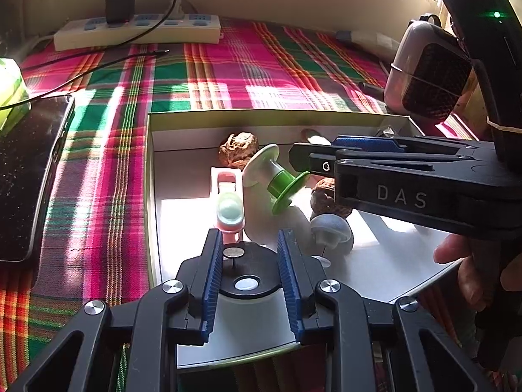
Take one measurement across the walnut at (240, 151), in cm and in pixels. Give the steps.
Real size ≈ 2.0 cm
Edge pixels: (226, 140), (249, 159)
Size in the image = √((249 − 226)² + (159 − 140)²) = 30 px
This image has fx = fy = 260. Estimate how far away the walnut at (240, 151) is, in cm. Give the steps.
Depth = focal length × real size / size in the image = 260 × 2.0 / 30 = 17.3 cm
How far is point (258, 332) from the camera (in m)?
0.12
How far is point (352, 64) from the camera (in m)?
0.41
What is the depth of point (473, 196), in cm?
6.2
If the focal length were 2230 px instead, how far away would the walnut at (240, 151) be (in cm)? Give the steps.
Depth = focal length × real size / size in the image = 2230 × 2.0 / 30 = 148.7 cm
